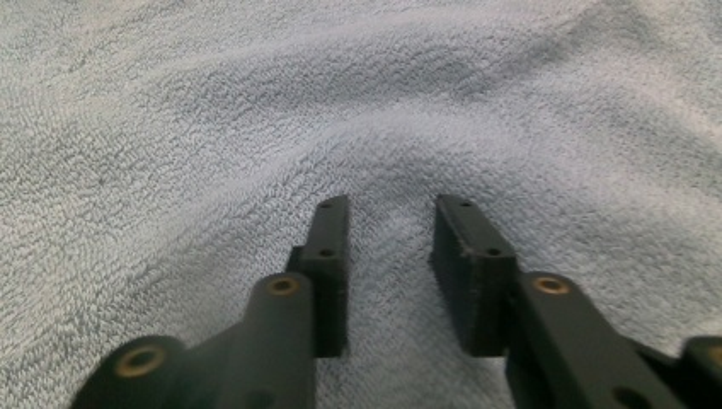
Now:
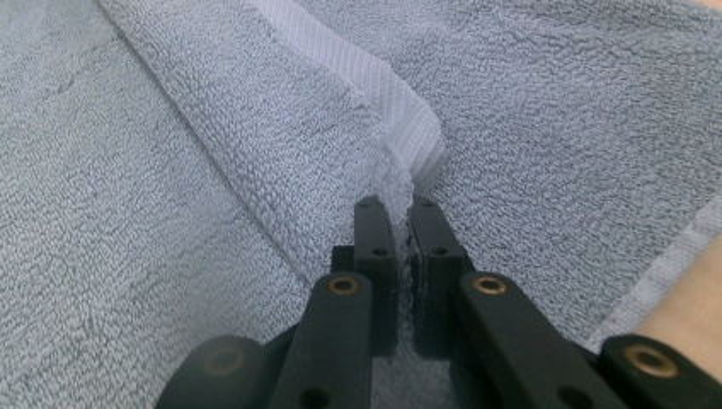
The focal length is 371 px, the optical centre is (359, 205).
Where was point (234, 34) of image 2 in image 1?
out of view
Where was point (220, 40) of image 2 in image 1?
out of view
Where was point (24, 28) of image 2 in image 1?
out of view
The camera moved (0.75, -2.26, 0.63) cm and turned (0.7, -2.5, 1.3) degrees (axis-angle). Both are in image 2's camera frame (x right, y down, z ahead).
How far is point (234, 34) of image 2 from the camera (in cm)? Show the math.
Match in image 1: out of view, so can't triangulate
Depth by eye ≈ 18.7 cm
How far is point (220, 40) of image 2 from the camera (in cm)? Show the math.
Match in image 1: out of view, so can't triangulate
Depth by eye ≈ 18.7 cm
